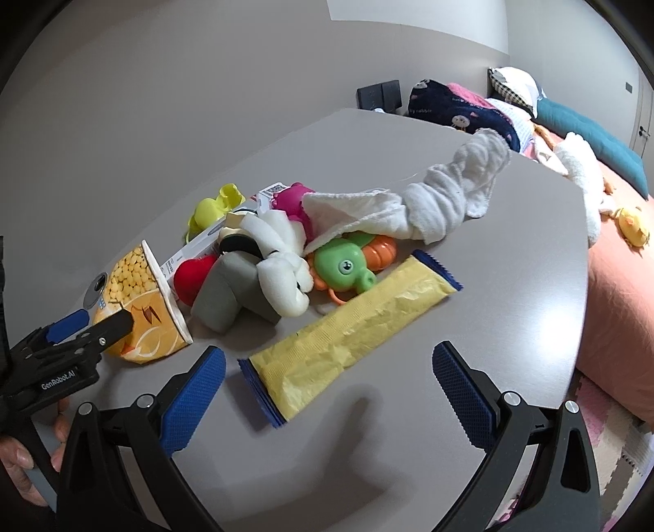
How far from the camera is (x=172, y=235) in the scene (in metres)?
0.277

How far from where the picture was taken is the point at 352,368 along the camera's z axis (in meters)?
0.150

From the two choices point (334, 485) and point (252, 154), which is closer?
point (334, 485)

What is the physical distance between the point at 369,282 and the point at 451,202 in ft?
0.301

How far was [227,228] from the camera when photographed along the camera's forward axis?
0.175 m

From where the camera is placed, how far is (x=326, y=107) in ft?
1.442

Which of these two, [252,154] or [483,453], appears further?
[252,154]

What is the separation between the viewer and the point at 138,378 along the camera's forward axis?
161 mm

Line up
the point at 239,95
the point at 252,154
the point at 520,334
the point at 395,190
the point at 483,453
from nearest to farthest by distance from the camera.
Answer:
the point at 483,453 → the point at 520,334 → the point at 395,190 → the point at 239,95 → the point at 252,154

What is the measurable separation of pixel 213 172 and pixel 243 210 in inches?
9.30

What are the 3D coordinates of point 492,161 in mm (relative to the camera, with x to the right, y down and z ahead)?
(137, -96, 161)

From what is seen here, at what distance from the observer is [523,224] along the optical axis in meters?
0.197

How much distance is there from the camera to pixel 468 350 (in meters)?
0.142

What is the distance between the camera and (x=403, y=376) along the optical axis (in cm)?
14.1

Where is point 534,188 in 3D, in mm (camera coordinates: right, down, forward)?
(265, -113, 228)

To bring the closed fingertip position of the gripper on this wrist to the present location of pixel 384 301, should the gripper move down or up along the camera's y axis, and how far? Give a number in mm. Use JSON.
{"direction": "up", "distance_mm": 21}

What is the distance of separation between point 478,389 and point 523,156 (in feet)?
1.324

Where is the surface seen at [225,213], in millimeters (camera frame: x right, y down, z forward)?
(-106, -64, 240)

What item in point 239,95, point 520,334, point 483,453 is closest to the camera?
point 483,453

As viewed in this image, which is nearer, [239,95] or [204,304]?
[204,304]

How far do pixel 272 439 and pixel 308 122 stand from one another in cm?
50.8

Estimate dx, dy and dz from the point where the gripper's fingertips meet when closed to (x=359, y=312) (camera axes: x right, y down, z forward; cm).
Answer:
(1.7, -1.6, 1.3)

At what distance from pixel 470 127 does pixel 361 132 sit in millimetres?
296

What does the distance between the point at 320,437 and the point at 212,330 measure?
116mm

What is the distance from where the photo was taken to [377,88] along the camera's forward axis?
488 millimetres

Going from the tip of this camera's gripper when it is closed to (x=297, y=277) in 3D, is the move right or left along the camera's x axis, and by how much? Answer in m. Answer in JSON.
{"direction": "left", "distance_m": 0.019}

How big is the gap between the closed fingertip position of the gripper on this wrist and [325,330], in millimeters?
11
